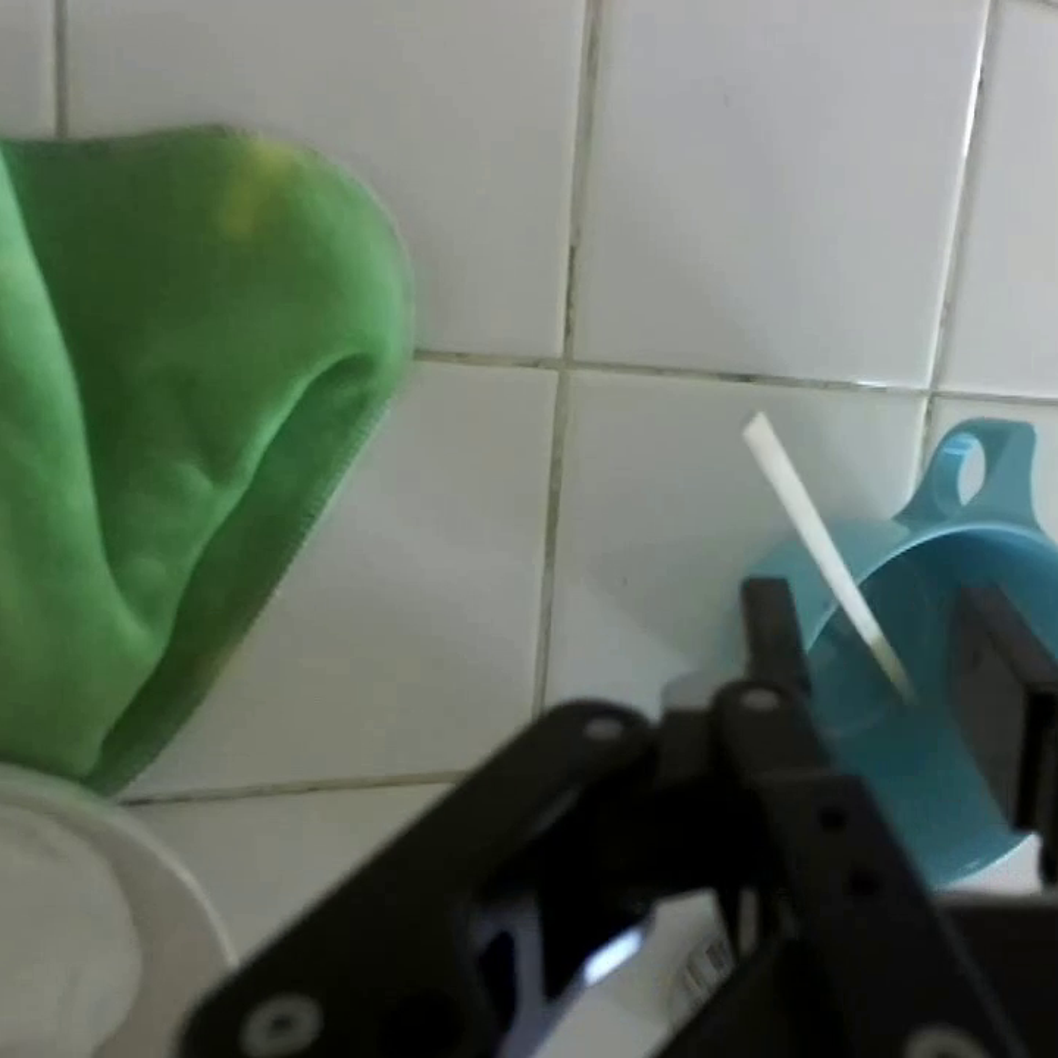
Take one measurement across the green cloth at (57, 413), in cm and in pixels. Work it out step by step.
Real span ≈ 12.8 cm
Edges: (28, 764), (81, 143)
Apparent span = sqrt((81 - 28)^2 + (764 - 143)^2) = 623 px
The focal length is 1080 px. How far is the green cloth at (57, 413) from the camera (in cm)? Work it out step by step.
Distance = focal length * real span / apparent span = 1080 * 12.8 / 623 = 22.2 cm
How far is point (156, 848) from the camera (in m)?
0.234
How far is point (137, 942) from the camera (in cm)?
24.8
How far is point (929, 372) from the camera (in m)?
0.314
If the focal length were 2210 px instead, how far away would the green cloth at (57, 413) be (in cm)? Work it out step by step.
Distance = focal length * real span / apparent span = 2210 * 12.8 / 623 = 45.4 cm
